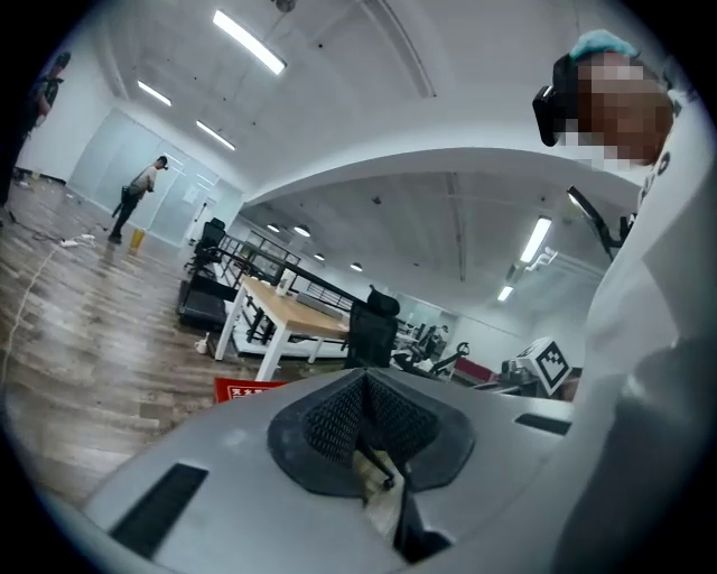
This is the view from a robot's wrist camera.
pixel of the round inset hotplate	round inset hotplate not found
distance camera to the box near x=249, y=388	0.45 metres
